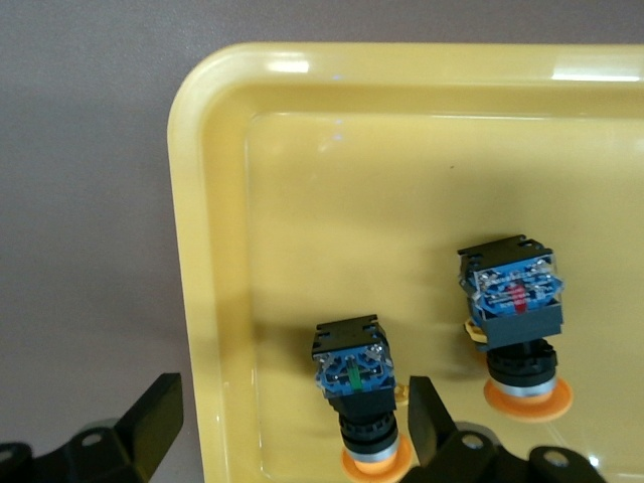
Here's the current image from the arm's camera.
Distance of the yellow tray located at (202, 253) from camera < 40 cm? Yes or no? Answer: yes
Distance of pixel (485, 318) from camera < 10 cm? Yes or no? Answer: no
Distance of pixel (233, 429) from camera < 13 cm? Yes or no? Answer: no
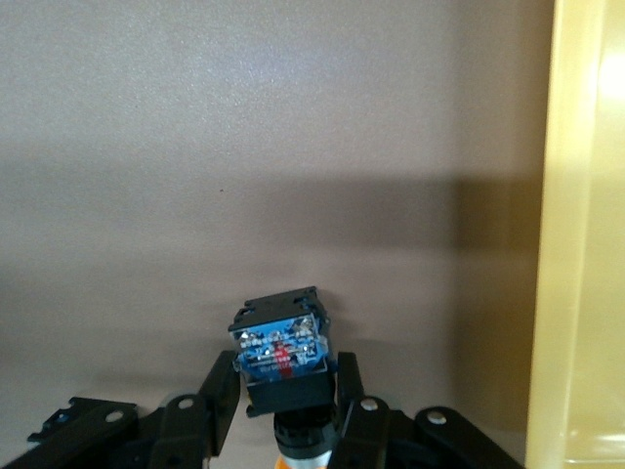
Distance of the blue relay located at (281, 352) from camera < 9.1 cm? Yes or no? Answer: no
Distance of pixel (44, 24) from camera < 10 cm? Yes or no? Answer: no
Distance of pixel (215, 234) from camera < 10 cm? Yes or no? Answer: no
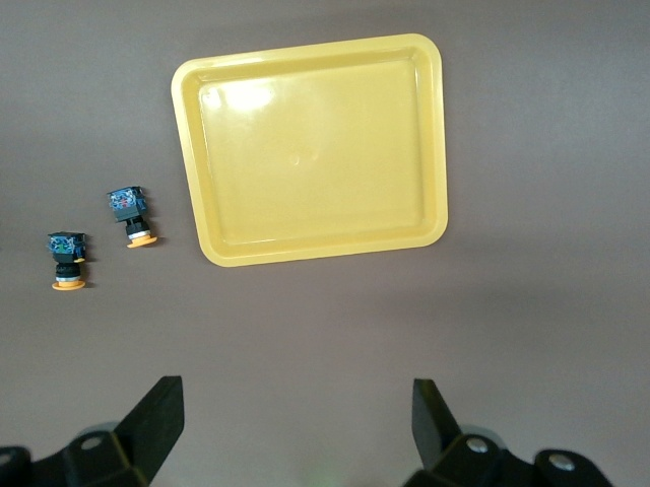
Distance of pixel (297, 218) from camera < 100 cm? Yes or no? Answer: yes
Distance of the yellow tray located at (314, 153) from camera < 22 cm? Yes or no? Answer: no
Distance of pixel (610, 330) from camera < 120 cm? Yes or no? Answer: yes
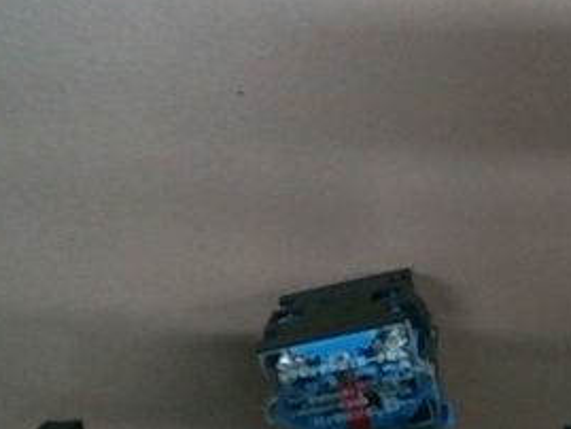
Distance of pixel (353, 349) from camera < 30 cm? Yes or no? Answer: yes
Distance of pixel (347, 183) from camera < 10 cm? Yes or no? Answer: no
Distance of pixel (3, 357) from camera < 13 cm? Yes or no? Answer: no
